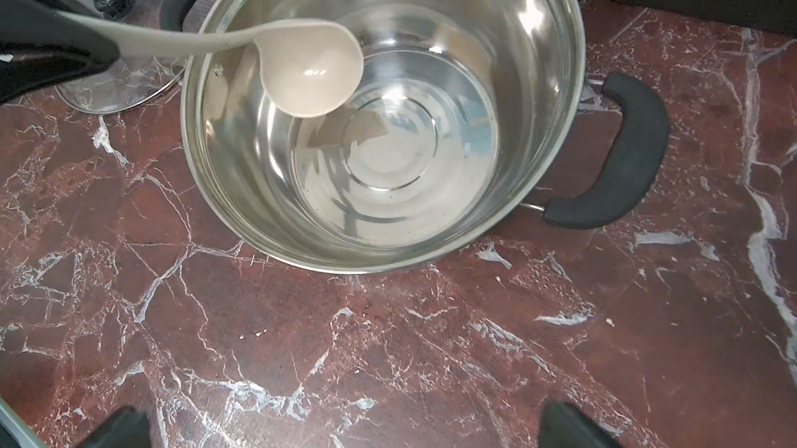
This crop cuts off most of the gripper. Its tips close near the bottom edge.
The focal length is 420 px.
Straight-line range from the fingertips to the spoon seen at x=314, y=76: 29 centimeters.
